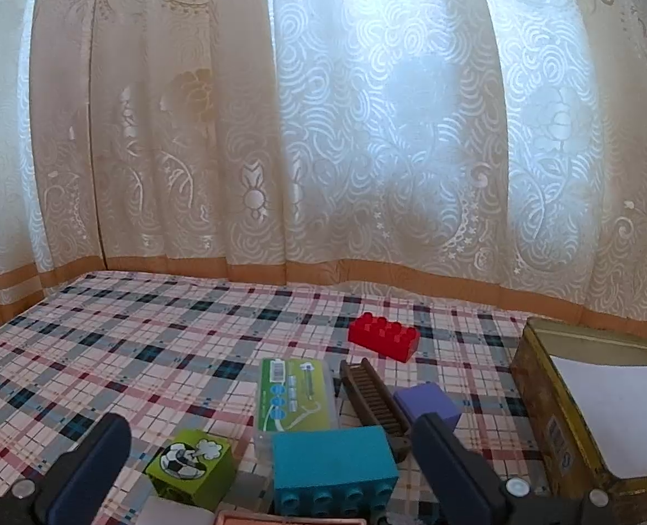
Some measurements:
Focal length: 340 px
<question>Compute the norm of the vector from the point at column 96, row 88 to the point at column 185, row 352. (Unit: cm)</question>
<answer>Just about 41.4 centimetres.</answer>
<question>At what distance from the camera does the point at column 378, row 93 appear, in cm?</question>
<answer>37.8 centimetres or so.</answer>
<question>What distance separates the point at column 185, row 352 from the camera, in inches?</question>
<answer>Around 11.1 inches.</answer>
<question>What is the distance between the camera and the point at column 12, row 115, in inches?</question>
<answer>Roughly 13.9 inches.</answer>
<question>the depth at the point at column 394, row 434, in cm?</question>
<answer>18.8 centimetres.</answer>
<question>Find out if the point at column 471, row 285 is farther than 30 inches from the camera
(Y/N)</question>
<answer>N</answer>
